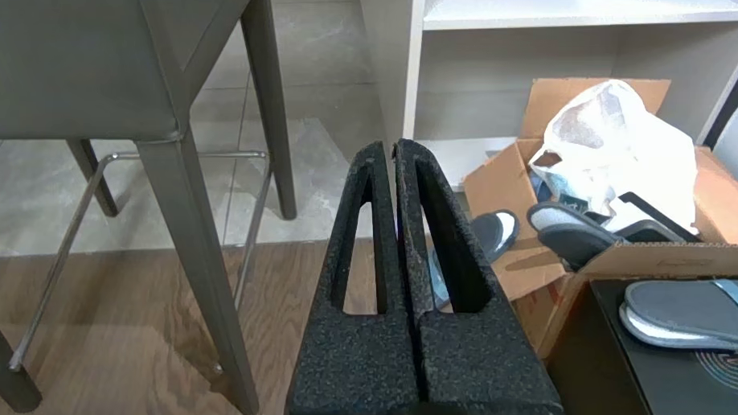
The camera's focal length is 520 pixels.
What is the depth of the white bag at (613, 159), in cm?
75.5
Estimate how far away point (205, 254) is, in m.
0.52
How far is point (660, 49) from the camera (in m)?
1.01
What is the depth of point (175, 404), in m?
0.77
